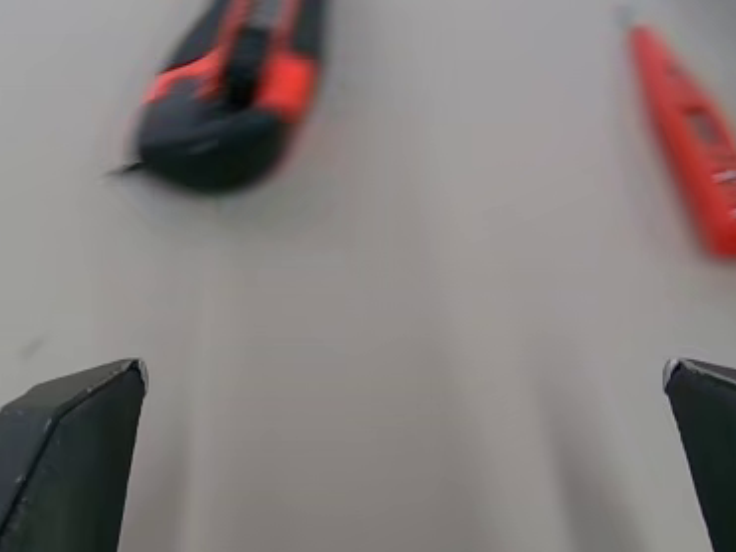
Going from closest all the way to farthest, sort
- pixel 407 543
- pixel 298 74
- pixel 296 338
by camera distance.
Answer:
pixel 407 543
pixel 296 338
pixel 298 74

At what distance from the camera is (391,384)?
5.93 inches

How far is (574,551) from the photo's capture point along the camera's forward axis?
0.131 meters

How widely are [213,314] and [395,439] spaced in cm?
4.5

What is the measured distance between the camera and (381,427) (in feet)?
0.471

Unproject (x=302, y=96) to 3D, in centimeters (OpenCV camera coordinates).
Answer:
(-1.6, -4.2, 18.8)

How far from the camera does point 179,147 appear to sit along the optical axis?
175 millimetres

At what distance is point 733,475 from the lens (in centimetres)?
8.6

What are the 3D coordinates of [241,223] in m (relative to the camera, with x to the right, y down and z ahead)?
(-0.028, -0.011, 0.174)

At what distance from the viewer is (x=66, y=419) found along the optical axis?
7.4 cm

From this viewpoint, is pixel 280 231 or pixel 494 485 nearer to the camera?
pixel 494 485

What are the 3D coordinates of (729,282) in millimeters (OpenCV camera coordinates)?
(81, 2, 177)

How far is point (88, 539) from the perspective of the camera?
7.7cm

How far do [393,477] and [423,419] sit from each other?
0.54 inches

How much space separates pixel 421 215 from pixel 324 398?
0.055m

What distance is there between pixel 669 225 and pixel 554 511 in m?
0.083

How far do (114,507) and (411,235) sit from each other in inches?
4.11

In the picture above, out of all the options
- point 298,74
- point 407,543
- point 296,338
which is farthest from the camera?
point 298,74

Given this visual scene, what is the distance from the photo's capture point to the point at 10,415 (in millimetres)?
74

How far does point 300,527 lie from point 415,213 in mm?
81

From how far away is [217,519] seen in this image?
0.419 feet

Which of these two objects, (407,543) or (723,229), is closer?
(407,543)

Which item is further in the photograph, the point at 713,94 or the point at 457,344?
the point at 713,94
